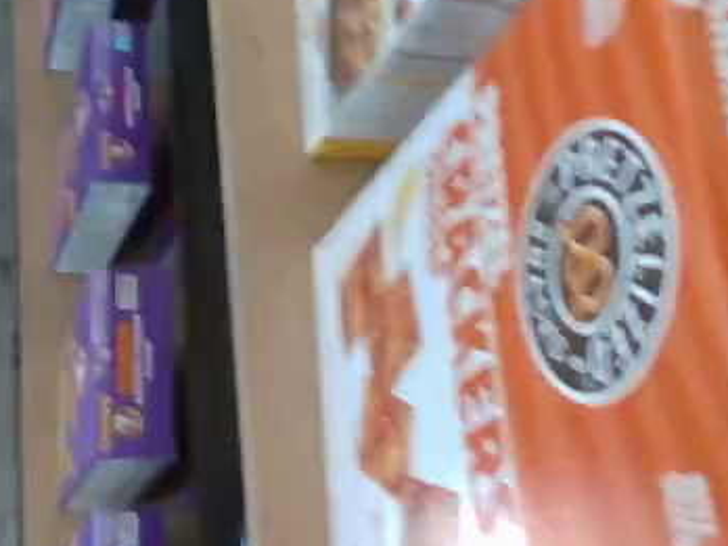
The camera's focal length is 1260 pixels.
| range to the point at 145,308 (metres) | 0.873 |
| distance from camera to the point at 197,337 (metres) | 0.459 |
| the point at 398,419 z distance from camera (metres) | 0.340 |
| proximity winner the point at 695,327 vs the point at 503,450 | point at 695,327 |
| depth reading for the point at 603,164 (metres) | 0.248 |
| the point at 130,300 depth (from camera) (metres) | 0.872 |
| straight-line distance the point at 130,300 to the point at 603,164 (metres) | 0.660 |
